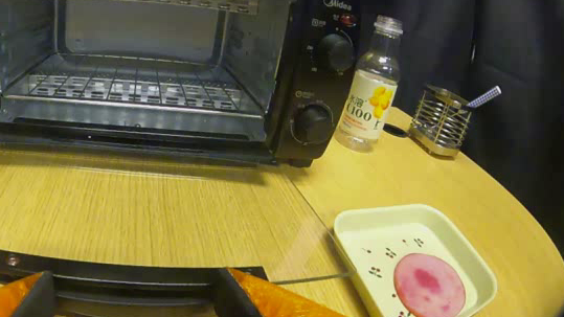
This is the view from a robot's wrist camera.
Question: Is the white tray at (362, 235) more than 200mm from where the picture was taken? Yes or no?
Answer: yes

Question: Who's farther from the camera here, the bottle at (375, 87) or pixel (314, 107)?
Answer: bottle at (375, 87)

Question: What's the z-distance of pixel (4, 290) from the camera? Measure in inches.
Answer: 3.6

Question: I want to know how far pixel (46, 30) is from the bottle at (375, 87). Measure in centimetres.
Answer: 41.1

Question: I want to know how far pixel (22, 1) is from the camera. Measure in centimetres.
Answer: 20.4

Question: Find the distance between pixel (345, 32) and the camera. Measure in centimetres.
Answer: 26.2

